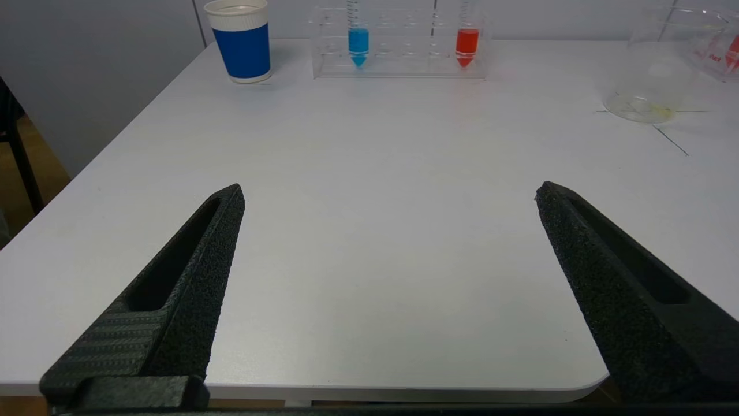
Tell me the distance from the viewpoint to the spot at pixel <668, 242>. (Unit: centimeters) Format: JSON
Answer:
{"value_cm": 28.4}
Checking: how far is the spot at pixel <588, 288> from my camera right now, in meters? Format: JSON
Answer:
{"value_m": 0.093}
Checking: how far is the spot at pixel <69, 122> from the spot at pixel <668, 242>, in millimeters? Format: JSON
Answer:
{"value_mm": 1066}
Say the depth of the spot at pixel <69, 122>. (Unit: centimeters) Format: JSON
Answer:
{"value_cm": 82.3}
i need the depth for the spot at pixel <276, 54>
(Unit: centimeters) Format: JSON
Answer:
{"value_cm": 59.1}
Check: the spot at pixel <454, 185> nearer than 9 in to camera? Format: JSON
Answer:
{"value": false}
